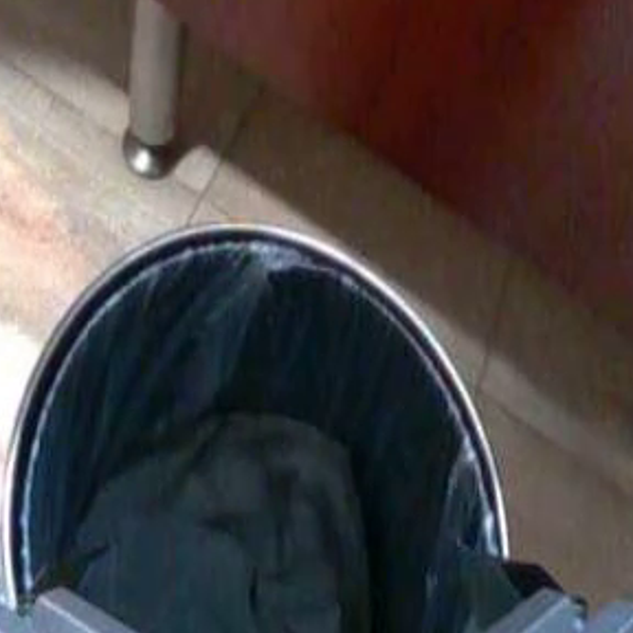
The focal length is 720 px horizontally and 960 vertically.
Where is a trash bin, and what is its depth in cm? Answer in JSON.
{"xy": [249, 326], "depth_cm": 41.9}
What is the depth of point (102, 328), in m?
0.35
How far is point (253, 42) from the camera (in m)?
0.52
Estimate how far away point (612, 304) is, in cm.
51.8
